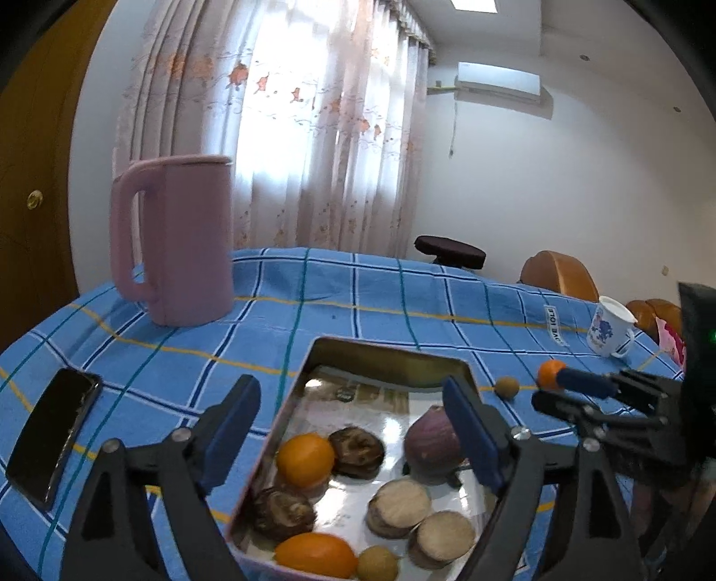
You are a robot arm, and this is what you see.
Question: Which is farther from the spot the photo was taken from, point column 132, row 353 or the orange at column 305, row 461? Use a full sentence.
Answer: When point column 132, row 353 and the orange at column 305, row 461 are compared by camera distance, the farther is point column 132, row 353.

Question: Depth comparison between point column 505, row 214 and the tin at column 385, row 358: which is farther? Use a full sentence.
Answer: Between the tin at column 385, row 358 and point column 505, row 214, the one that lies farther from the camera is point column 505, row 214.

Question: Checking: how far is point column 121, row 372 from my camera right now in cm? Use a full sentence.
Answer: The distance between the lens and point column 121, row 372 is 20.2cm.

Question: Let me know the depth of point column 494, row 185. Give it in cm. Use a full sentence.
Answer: The distance between the lens and point column 494, row 185 is 208.1cm.

